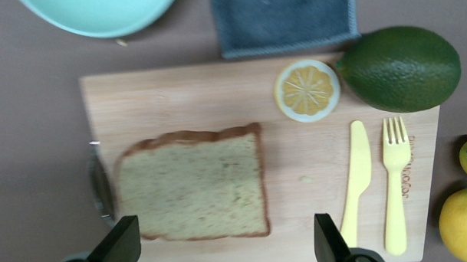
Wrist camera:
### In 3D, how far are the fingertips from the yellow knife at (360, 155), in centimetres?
Estimated at 17.6 cm.

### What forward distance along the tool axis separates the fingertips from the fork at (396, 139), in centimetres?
That'd be 11.8 cm.

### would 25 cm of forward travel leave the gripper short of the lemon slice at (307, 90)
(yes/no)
No

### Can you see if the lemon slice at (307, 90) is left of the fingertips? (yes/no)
No

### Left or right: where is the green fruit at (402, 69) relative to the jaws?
Right.

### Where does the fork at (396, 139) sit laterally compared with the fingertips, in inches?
Approximately 6.0 in right.

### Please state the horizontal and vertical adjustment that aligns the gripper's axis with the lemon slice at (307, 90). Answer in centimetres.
The gripper should go 6.7 cm right and 6.6 cm up.

